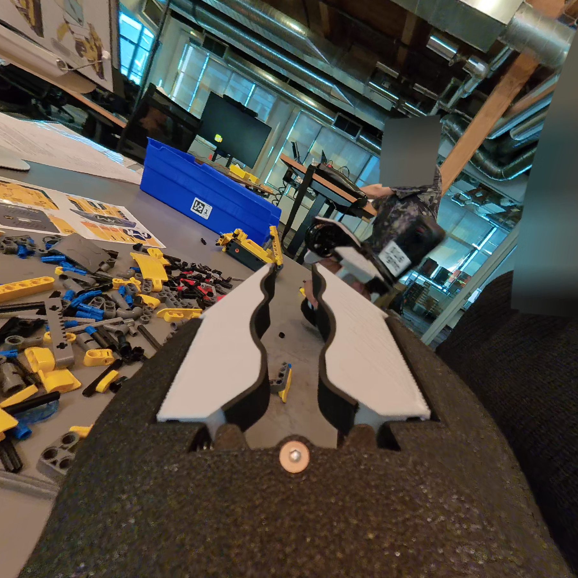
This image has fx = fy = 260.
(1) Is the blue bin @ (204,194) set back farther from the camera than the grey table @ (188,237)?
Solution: Yes.
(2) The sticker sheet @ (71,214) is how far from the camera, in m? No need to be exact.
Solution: Close to 0.32 metres.
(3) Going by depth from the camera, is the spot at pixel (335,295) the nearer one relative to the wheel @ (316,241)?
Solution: Yes.
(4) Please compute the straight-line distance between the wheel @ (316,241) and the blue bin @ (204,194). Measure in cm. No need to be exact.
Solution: roughly 40 centimetres
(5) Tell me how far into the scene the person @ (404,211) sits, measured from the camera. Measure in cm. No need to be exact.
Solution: 176 centimetres or so.
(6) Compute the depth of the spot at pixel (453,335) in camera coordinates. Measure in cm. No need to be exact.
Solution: About 36 centimetres from the camera.
